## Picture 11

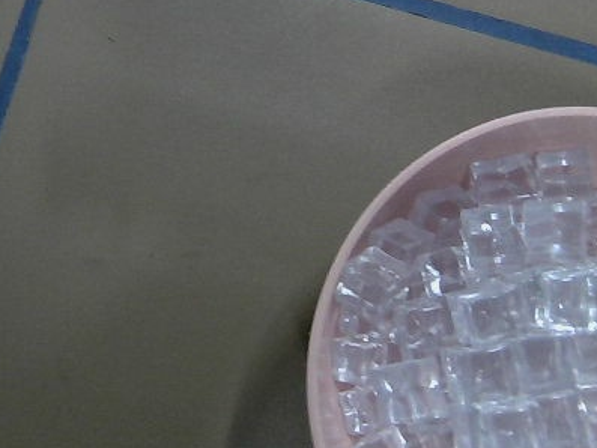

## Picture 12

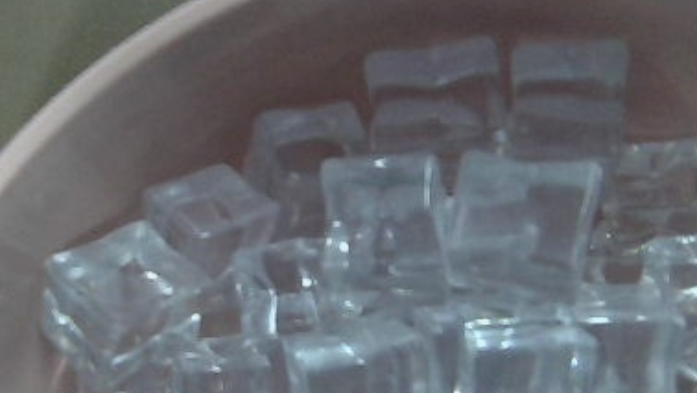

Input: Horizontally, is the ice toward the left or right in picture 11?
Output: right
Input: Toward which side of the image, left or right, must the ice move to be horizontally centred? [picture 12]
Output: right
